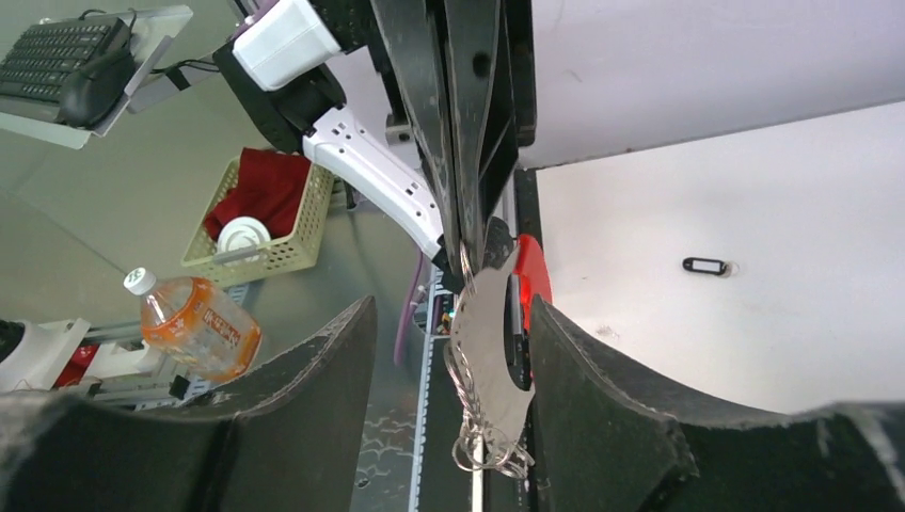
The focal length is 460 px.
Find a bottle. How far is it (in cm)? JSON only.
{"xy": [199, 328], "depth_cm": 58.1}
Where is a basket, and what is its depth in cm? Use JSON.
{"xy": [287, 255], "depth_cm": 74.0}
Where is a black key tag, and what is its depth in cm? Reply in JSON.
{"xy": [699, 266], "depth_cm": 56.5}
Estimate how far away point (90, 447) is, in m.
0.036
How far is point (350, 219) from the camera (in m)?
0.826
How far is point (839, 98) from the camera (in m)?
0.704
